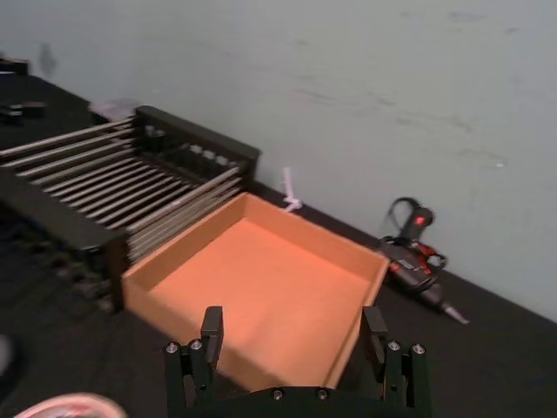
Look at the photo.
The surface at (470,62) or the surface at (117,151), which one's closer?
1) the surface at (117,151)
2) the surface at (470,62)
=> 2) the surface at (470,62)
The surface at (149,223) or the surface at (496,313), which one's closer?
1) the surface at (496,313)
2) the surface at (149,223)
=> 2) the surface at (149,223)
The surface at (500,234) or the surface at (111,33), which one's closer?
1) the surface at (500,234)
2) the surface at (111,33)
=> 1) the surface at (500,234)
